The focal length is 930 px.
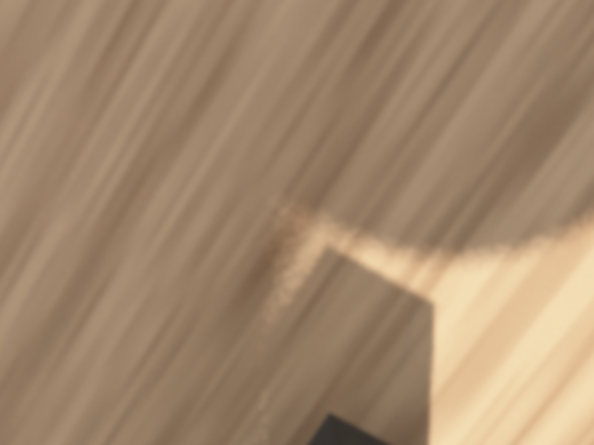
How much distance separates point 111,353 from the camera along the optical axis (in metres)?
0.152

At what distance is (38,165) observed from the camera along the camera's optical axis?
0.471ft

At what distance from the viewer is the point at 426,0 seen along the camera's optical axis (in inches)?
5.53

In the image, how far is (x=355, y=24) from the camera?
141 mm

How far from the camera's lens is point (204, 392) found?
6.10 inches

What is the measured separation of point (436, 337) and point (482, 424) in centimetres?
1.8

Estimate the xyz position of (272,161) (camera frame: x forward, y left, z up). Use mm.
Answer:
(145, 4, 9)

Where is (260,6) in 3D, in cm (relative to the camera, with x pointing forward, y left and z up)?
(13.9, 0.6, 3.2)

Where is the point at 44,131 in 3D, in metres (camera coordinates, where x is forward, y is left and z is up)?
(0.142, 0.039, 0.014)

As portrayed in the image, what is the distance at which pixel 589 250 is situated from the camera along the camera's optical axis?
15.2 centimetres

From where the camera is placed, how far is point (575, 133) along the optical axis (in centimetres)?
14.7

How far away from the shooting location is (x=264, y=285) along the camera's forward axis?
0.494 ft

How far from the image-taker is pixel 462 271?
152 millimetres
